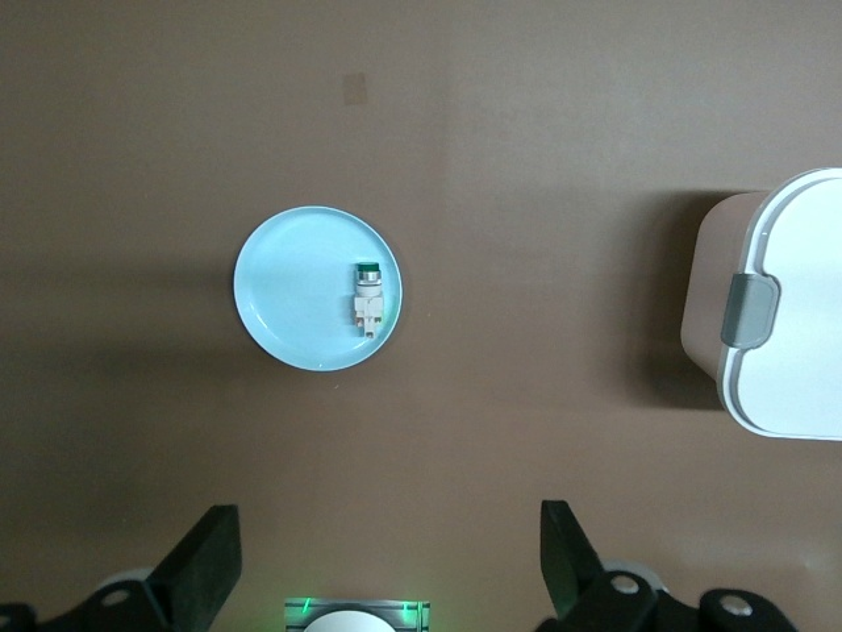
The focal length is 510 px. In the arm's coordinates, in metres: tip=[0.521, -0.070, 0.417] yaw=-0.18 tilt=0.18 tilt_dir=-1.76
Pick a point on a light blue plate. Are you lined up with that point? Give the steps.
Light blue plate: pixel (296, 262)
Where the gripper would land: (416, 273)
Error right in the picture ≈ -0.132 m
Error up in the picture ≈ 0.016 m
Picture right, in the arm's axes = (cos(yaw), sin(yaw)) = (cos(-0.18), sin(-0.18)) = (0.984, -0.179)
Picture up, in the arm's axes = (-sin(yaw), cos(yaw)) = (0.179, 0.984)
Move = error right · picture right + error up · picture up = -0.132 · (0.984, -0.179) + 0.016 · (0.179, 0.984) = (-0.127, 0.039) m
Goal = tip + move = (0.521, -0.070) + (-0.127, 0.039) = (0.394, -0.031) m
Length of the move = √((-0.127)² + 0.039²) = 0.133 m
Lined up (within 0.02 m)? 0.133 ≥ 0.02, so no
